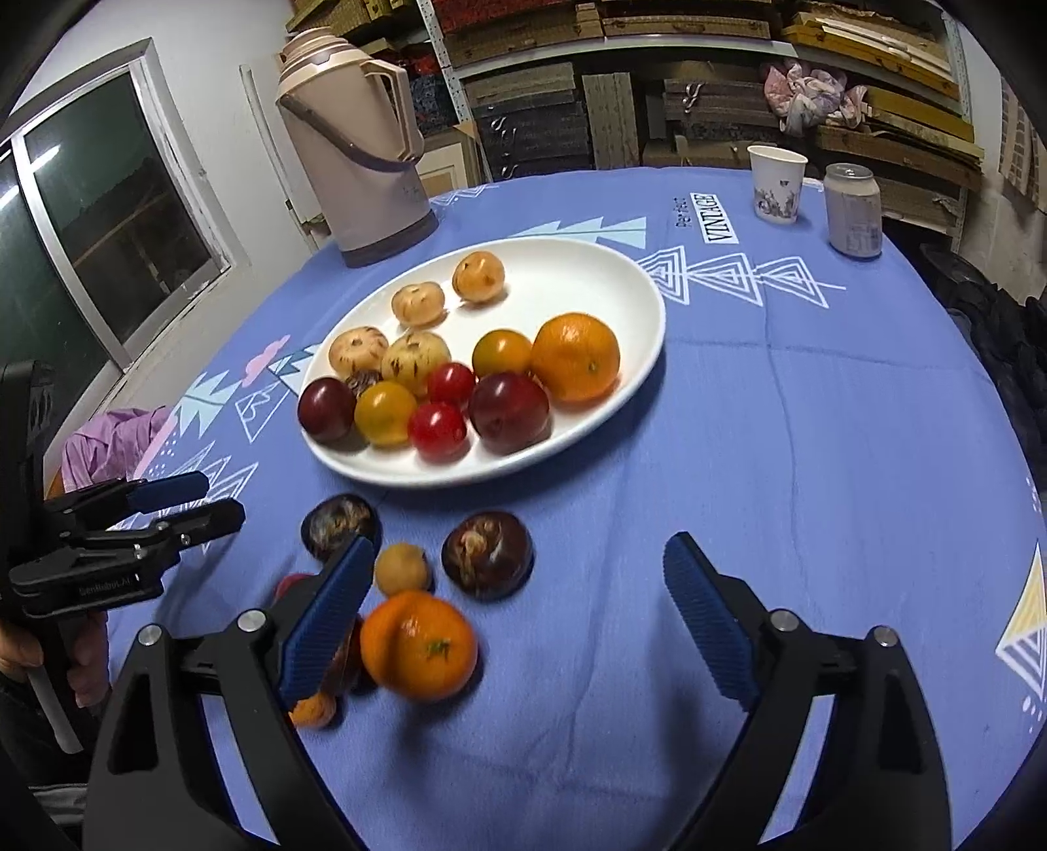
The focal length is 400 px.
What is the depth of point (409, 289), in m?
0.312
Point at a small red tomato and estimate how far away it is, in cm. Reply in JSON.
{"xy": [439, 431], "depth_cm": 20.5}
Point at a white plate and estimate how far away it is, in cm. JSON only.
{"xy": [589, 275], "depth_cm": 29.5}
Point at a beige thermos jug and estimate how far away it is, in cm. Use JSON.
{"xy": [357, 138], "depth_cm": 38.1}
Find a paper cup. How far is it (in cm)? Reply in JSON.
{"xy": [776, 184], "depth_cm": 30.5}
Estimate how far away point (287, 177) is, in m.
1.167
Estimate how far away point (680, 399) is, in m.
0.217
